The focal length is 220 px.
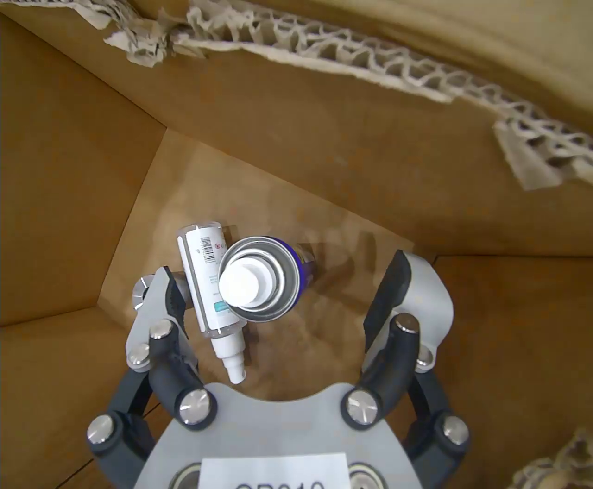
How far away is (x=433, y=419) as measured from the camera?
0.07 metres

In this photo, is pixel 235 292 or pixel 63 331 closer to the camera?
pixel 235 292

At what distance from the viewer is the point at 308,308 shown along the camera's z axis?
0.668ft

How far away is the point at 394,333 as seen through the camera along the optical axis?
0.07 meters

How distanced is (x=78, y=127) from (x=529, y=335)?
312 millimetres

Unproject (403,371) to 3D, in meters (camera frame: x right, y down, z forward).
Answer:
(0.034, 0.039, 0.065)

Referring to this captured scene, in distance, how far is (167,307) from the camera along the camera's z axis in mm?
89

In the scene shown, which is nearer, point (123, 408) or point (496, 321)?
point (123, 408)

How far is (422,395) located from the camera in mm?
72

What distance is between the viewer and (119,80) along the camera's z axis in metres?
0.15

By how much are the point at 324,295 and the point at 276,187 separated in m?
0.11

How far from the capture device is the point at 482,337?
0.11m

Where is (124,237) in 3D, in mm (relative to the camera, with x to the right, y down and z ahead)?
(-187, -1, 250)

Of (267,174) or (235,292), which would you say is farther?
(267,174)

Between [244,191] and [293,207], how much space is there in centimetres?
5.1

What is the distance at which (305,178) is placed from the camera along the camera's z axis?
0.17 metres

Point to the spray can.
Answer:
(272, 297)

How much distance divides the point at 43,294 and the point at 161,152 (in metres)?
0.18

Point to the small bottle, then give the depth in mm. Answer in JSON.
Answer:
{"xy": [207, 283], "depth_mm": 183}
